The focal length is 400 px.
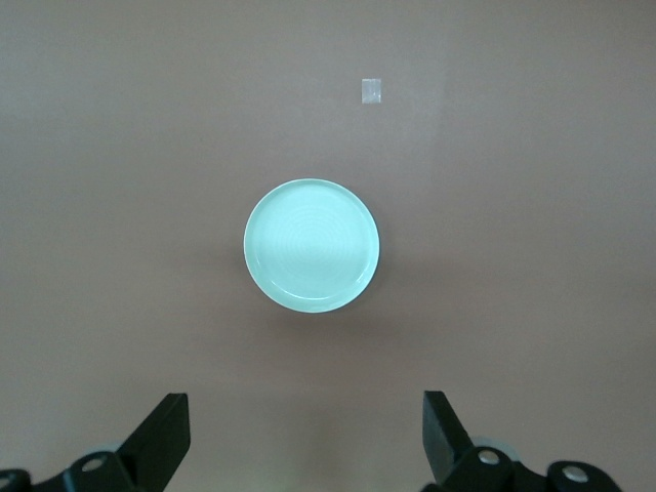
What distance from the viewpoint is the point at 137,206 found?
21.91 inches

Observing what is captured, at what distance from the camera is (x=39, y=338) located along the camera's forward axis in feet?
1.997

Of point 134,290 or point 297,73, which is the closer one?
point 297,73

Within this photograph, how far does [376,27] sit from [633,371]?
1.934 ft

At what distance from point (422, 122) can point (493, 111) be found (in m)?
0.090

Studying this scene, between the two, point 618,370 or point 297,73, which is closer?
point 297,73

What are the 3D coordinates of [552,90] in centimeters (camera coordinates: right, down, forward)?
(27.8, -20.0, 49.3)

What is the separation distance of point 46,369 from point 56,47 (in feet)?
1.553

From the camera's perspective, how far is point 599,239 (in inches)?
20.71

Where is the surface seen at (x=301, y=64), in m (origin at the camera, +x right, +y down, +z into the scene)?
(-0.038, -0.238, 0.506)

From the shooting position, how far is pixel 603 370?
56.3 centimetres

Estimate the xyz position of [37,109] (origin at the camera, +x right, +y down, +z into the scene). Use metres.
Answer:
(-0.401, -0.193, 0.538)

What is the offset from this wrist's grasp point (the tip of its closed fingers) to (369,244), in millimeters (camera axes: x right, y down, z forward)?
(62, -70, 374)

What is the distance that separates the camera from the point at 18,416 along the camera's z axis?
64.0 centimetres

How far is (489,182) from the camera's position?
1.709ft

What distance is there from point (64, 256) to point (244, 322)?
282mm

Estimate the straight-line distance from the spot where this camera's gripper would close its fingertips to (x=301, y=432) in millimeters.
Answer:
501

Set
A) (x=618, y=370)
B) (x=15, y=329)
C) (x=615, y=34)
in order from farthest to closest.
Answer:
(x=15, y=329), (x=618, y=370), (x=615, y=34)

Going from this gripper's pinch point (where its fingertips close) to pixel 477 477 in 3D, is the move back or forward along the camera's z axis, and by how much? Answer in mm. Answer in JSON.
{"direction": "back", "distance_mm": 68}

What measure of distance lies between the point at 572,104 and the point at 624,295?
26.9 cm

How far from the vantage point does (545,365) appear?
566mm

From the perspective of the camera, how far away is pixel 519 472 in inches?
3.97

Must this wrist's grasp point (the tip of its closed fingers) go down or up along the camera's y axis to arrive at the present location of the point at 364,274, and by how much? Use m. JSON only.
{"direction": "up", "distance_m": 0.030}

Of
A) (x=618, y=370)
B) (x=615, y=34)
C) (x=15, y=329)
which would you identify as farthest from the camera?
(x=15, y=329)

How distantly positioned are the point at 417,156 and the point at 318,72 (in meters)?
0.167

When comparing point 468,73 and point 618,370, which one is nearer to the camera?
point 468,73

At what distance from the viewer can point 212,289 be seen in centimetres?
57.5
